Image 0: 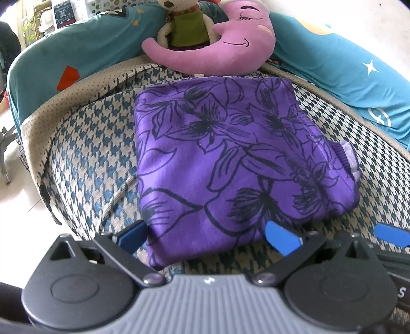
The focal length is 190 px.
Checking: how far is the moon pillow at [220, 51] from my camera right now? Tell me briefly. Looks like 32.2 cm.
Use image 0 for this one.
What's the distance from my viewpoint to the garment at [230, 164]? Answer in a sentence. I'd estimate 17.2 cm.
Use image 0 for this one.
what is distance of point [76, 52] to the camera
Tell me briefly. Around 25.2 cm.
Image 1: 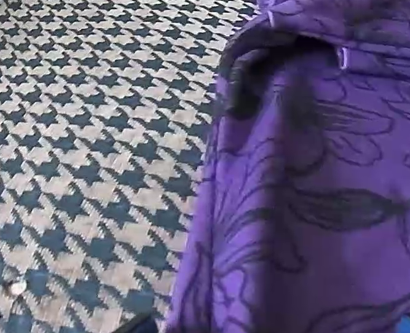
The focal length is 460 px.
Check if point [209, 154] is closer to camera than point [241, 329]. no
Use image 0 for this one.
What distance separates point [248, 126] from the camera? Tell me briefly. Looks like 21.8 cm.
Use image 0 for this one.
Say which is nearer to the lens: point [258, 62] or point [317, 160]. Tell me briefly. Should be point [317, 160].
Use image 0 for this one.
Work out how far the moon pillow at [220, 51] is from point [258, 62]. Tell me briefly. About 8.5 cm.
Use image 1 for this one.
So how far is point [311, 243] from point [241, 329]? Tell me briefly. roughly 5.8 cm
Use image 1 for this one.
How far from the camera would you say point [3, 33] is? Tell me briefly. 36.5 cm or so.
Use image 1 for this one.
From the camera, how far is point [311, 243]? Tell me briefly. Somewhere near 18.7 cm.
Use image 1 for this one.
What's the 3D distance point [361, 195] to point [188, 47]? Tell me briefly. approx 17.9 cm
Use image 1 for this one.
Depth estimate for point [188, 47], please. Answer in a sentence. It's roughly 32.8 cm from the lens.
